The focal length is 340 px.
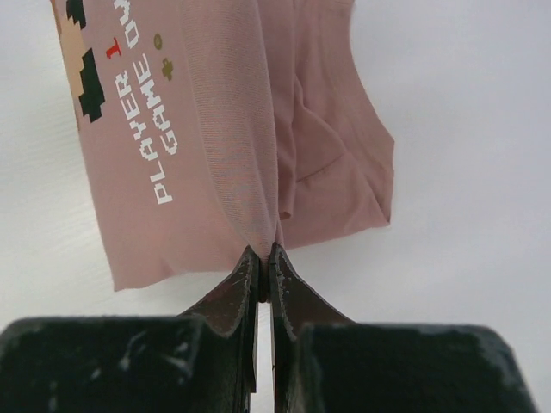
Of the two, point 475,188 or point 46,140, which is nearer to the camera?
point 46,140

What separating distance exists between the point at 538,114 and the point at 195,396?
0.407 m

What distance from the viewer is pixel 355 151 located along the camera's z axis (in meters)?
0.296

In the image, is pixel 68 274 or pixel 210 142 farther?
pixel 68 274

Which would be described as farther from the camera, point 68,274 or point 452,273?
point 452,273

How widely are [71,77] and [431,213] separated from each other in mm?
305

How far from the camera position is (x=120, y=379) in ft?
0.099

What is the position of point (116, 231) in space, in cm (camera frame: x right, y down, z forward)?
(-10.7, 1.5, 22.5)

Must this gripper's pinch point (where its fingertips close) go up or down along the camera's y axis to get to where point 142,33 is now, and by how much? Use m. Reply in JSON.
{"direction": "up", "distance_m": 0.108}

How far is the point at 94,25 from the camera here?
0.193 m

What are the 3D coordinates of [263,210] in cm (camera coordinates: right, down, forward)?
(-0.5, 0.0, 14.6)

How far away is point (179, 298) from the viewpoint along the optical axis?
0.278m

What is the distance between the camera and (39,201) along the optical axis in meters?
0.264

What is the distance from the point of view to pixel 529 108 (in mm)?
321

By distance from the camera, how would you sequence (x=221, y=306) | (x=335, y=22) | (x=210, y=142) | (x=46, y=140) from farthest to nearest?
(x=335, y=22) > (x=46, y=140) > (x=210, y=142) > (x=221, y=306)

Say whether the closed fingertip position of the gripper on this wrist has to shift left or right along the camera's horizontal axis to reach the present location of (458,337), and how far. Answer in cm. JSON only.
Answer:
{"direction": "right", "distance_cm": 2.2}

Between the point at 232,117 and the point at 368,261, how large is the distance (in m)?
0.208

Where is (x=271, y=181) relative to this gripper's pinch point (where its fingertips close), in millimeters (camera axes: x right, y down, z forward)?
(2, -33, 6)

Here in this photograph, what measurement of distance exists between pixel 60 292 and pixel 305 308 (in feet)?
0.848

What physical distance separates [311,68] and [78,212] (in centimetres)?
22.8

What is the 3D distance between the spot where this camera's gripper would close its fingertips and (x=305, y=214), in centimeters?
14.5

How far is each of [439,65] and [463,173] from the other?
0.336 ft

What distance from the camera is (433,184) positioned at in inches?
12.11

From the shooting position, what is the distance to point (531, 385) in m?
0.320

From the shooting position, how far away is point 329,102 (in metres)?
0.296

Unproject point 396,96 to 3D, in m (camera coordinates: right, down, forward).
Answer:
(0.110, -0.102, 0.304)

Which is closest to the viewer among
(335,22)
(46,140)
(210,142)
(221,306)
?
(221,306)
